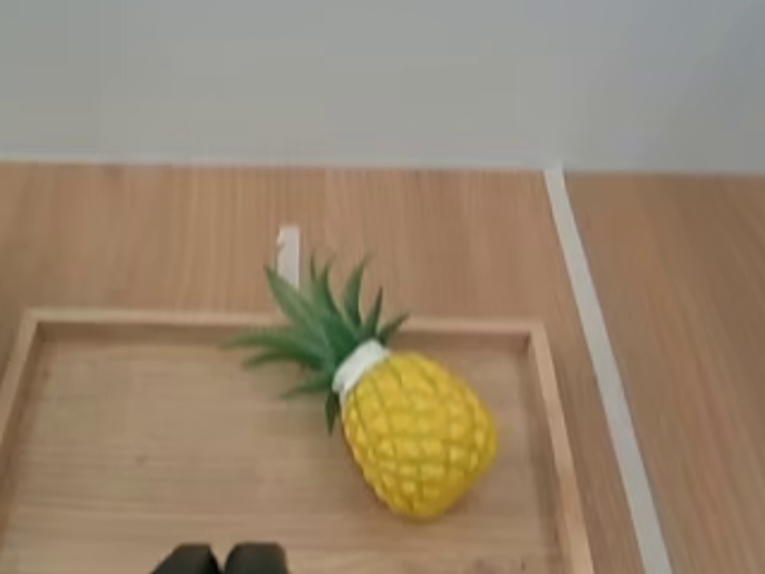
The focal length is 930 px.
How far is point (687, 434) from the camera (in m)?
0.449
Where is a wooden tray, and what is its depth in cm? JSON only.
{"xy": [137, 443], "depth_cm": 42.7}
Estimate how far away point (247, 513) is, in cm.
40.4
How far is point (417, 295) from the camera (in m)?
0.508
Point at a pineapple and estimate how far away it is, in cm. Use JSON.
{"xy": [417, 429], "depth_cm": 37.0}
